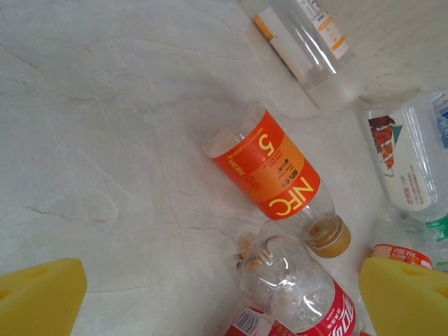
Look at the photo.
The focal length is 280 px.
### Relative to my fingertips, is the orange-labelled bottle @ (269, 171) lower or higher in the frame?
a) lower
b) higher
b

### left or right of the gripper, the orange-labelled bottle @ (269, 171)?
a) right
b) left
a

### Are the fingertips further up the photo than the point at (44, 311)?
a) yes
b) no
a

